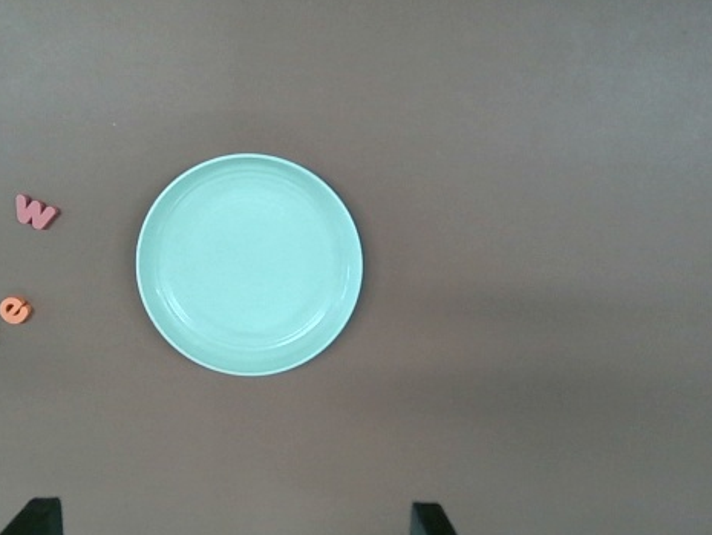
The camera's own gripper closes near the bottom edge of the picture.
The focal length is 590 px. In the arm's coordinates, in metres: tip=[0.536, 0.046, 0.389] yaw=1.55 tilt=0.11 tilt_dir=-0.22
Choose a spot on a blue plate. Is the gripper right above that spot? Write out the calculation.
Blue plate: pixel (248, 244)
Spot straight below the gripper: (273, 272)
Offset right in the image ~ -0.023 m
Offset up in the image ~ 0.026 m
Image right, in the arm's axes = (cos(yaw), sin(yaw)) = (cos(1.55), sin(1.55)) = (0.021, 1.000)
Image up, in the arm's axes = (-sin(yaw), cos(yaw)) = (-1.000, 0.021)
Move = offset right * image right + offset up * image up = -0.023 * (0.021, 1.000) + 0.026 * (-1.000, 0.021) = (-0.026, -0.022) m
New position = tip + move = (0.536, 0.046) + (-0.026, -0.022) = (0.510, 0.024) m
Length of the move = sqrt((-0.026)**2 + (-0.022)**2) = 0.034 m
Lined up (within 0.02 m)? 0.034 >= 0.02, so no
